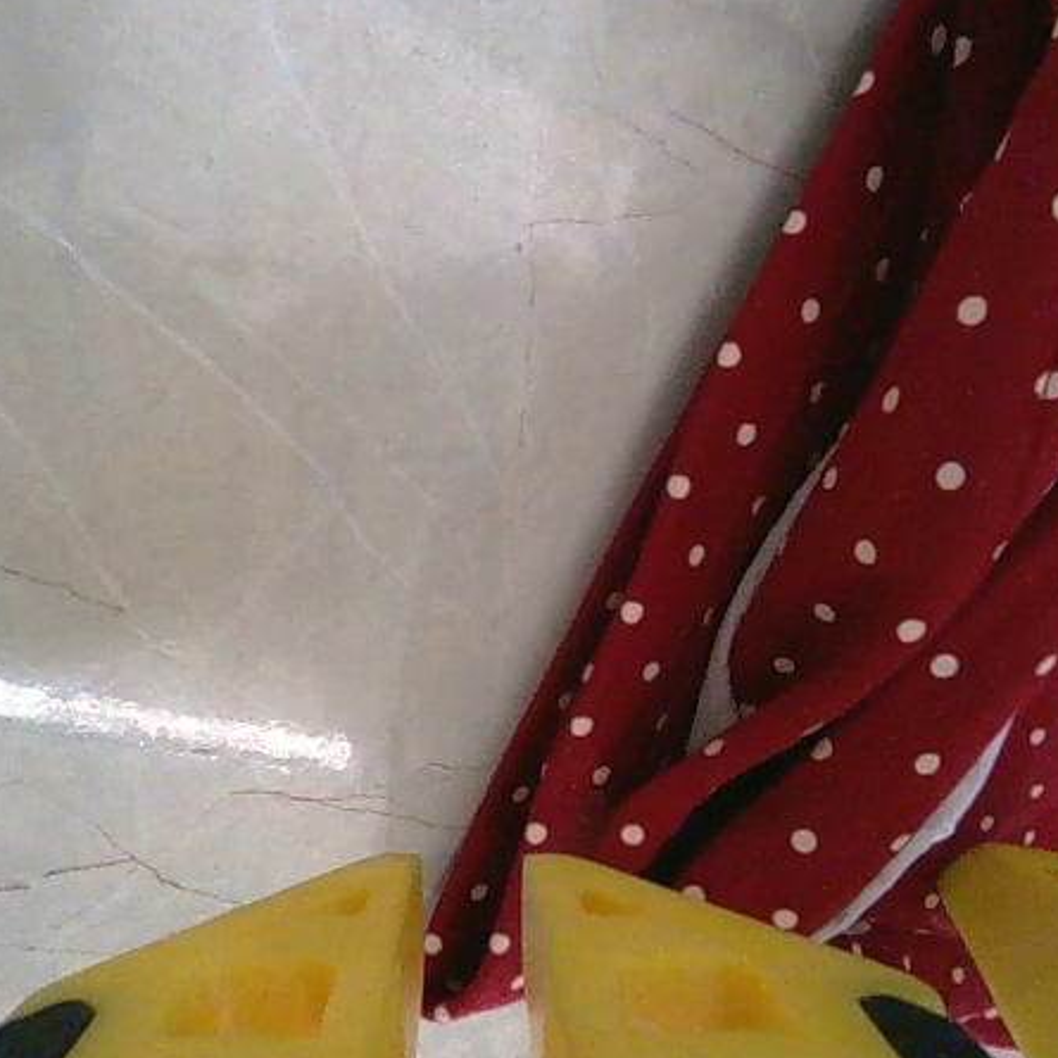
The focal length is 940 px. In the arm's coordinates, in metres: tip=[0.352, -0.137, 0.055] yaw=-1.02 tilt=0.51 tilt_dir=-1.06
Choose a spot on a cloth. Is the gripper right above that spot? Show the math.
Cloth: pixel (973, 369)
Where the gripper would land: (334, 710)
Error right in the picture ≈ 0.064 m
Error up in the picture ≈ 0.045 m
Picture right, in the arm's axes = (cos(yaw), sin(yaw)) = (cos(-1.02), sin(-1.02)) = (0.523, -0.852)
Picture up, in the arm's axes = (-sin(yaw), cos(yaw)) = (0.852, 0.523)
Move = error right × picture right + error up × picture up = 0.064 × (0.523, -0.852) + 0.045 × (0.852, 0.523) = (0.072, -0.031) m
Target = tip + move = (0.352, -0.137) + (0.072, -0.031) = (0.424, -0.168) m
Distance to move = √(0.072² + (-0.031)²) = 0.078 m
Lined up (within 0.02 m)? 0.078 ≥ 0.02, so no
